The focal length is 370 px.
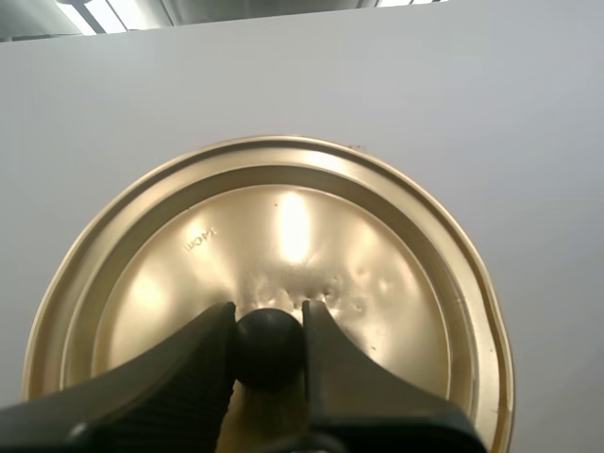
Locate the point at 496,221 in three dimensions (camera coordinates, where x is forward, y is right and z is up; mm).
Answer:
(417, 215, 5)

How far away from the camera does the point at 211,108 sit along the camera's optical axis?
0.42 meters

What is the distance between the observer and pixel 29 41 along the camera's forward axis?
415 millimetres

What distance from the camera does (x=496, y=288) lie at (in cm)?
41.0

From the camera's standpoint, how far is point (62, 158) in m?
0.40

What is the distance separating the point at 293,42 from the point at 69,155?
0.28 meters

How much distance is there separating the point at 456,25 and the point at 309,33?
0.18 metres

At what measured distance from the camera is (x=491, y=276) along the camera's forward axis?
1.342 feet

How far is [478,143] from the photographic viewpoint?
428mm

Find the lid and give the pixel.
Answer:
(387,265)

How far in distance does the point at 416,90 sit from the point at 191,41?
0.27 metres

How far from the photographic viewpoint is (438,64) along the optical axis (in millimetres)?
442

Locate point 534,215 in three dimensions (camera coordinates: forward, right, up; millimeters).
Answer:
(420, 261, 11)

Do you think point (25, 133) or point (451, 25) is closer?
point (25, 133)

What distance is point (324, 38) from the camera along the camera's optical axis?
43.7cm

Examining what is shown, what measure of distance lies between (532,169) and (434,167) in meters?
0.12
